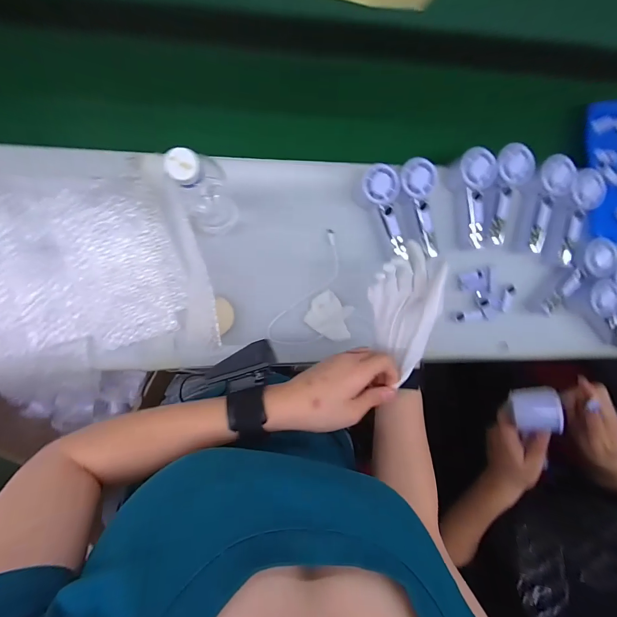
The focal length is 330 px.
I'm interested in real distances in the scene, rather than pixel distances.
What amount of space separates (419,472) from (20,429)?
110.3 cm

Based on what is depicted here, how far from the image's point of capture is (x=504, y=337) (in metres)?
0.593

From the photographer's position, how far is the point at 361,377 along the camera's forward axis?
1.067ft

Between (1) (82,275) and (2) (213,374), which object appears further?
(1) (82,275)

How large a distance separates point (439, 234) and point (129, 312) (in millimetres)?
525

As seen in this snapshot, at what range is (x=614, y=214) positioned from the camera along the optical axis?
0.605m

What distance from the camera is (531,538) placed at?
1.815ft

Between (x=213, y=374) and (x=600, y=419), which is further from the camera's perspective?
(x=600, y=419)

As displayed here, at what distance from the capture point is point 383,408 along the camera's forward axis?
377 mm

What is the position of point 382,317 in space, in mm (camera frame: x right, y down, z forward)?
(90, 12, 402)

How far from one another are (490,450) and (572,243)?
0.376 m

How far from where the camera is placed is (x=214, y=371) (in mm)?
324

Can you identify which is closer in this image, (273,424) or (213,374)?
(273,424)

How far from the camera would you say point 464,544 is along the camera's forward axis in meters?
0.550

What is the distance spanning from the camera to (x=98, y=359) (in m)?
0.502

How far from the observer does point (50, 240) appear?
18.80 inches

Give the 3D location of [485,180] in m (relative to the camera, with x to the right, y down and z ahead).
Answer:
(0.276, -0.199, 0.514)

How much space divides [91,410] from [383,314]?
0.902 meters

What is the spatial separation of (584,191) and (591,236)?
0.252ft

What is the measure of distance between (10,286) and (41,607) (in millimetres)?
476

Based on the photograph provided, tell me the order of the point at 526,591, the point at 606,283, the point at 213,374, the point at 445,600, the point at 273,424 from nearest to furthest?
the point at 445,600, the point at 273,424, the point at 213,374, the point at 526,591, the point at 606,283

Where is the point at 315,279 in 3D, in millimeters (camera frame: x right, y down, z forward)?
(11, -48, 547)

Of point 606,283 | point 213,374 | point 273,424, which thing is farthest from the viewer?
point 606,283
